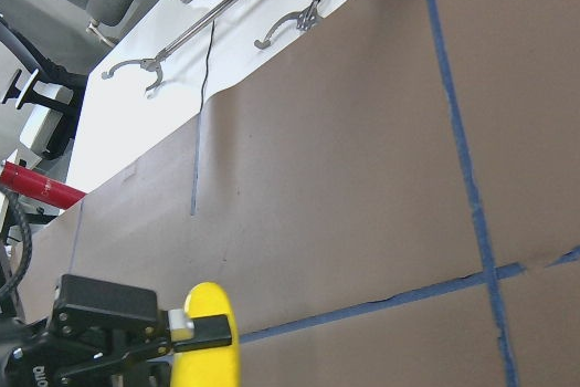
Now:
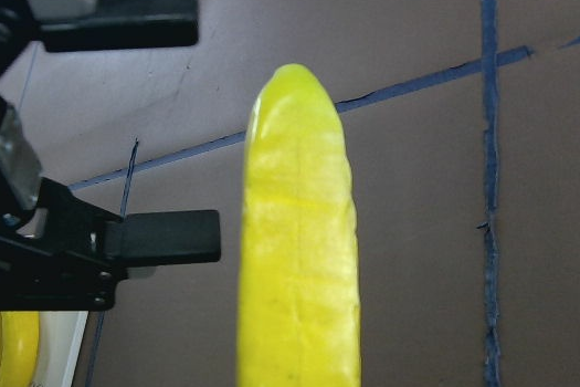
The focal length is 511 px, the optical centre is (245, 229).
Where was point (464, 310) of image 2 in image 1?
out of view
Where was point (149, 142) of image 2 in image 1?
hidden
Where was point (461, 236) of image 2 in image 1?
out of view
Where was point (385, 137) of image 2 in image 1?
[412, 338]
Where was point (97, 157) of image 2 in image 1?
hidden
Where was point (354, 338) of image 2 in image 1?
out of view
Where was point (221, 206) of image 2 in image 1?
out of view
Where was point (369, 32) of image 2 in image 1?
[382, 240]
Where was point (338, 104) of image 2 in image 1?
[364, 304]
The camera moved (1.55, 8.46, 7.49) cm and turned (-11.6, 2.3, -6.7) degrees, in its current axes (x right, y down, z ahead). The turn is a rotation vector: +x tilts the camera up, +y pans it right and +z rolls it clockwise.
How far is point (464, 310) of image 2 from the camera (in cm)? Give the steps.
Same point in image 1: out of view, so can't triangulate
Depth: about 30.0 cm
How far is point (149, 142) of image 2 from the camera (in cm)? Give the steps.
Same point in image 1: hidden, so can't triangulate
Depth: about 58.9 cm
